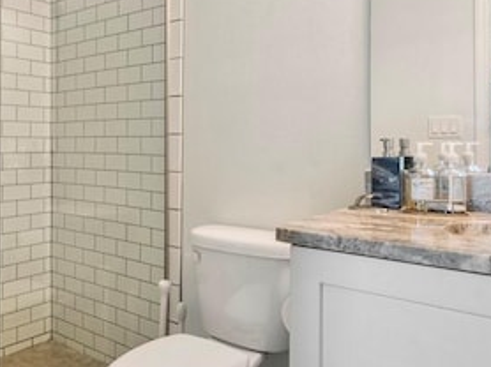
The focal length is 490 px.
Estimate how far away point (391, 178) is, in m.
1.443
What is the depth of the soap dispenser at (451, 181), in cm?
136.7
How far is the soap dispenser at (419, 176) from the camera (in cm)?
139.6
